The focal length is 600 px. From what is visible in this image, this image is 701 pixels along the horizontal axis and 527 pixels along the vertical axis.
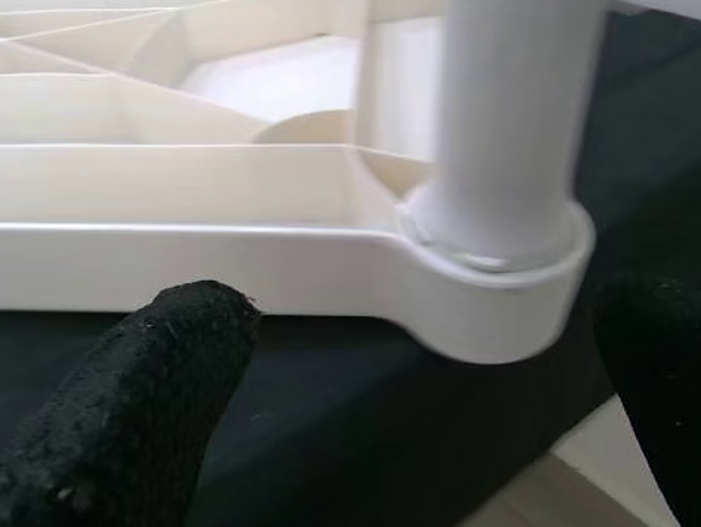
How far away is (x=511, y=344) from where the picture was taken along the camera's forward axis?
0.18 m

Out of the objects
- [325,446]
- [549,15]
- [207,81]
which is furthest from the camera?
[207,81]

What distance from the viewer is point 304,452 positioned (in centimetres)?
17.1

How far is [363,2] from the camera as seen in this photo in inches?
14.83

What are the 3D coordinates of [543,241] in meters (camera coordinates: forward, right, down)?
(0.168, 0.054, -0.006)

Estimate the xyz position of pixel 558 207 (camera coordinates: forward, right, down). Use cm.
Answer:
(16.6, 5.8, -1.6)

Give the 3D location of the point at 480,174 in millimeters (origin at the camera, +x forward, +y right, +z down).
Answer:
(155, 34, -23)

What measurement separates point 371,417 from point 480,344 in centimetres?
4.0

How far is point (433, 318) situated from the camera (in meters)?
0.18

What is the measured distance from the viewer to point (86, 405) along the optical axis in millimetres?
64

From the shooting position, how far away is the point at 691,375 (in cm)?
7.4

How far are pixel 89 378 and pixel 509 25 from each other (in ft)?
0.36

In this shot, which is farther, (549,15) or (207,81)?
(207,81)

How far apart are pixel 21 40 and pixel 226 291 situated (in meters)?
0.27

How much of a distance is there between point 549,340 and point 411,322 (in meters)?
0.04

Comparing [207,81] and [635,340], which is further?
[207,81]

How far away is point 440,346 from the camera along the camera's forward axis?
0.19m

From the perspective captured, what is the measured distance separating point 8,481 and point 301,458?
12.0cm

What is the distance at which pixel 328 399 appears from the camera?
0.18 metres

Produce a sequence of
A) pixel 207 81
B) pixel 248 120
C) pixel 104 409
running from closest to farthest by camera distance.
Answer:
1. pixel 104 409
2. pixel 248 120
3. pixel 207 81

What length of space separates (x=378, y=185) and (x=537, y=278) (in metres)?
0.06

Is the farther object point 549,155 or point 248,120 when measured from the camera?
point 248,120

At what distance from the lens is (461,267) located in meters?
0.17
